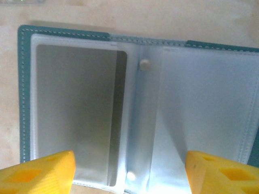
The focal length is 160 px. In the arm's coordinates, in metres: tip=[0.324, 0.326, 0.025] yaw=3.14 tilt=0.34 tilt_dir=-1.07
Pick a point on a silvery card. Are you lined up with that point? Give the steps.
Silvery card: at (77, 109)
Going straight down, the gripper lands at: (131, 156)
Error right in the image ≈ -0.033 m
Error up in the image ≈ 0.028 m
Image right, in the arm's axes = (cos(yaw), sin(yaw)) = (cos(3.14), sin(3.14)) = (-1.000, 0.002)
Image up, in the arm's axes = (-sin(yaw), cos(yaw)) = (-0.002, -1.000)
Move = error right * image right + error up * image up = -0.033 * (-1.000, 0.002) + 0.028 * (-0.002, -1.000) = (0.033, -0.028) m
Goal = tip + move = (0.324, 0.326) + (0.033, -0.028) = (0.357, 0.298) m
Distance to move = sqrt(0.033^2 + (-0.028)^2) = 0.043 m
Lined up (within 0.02 m)? 0.043 >= 0.02, so no
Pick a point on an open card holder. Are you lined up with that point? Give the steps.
Open card holder: at (202, 101)
Going straight down, the gripper lands at: (131, 156)
Error right in the image ≈ 0.039 m
Error up in the image ≈ 0.034 m
Image right, in the arm's axes = (cos(yaw), sin(yaw)) = (cos(3.14), sin(3.14)) = (-1.000, 0.002)
Image up, in the arm's axes = (-sin(yaw), cos(yaw)) = (-0.002, -1.000)
Move = error right * image right + error up * image up = 0.039 * (-1.000, 0.002) + 0.034 * (-0.002, -1.000) = (-0.039, -0.034) m
Goal = tip + move = (0.324, 0.326) + (-0.039, -0.034) = (0.285, 0.292) m
Distance to move = sqrt((-0.039)^2 + (-0.034)^2) = 0.052 m
Lined up (within 0.02 m)? 0.052 >= 0.02, so no
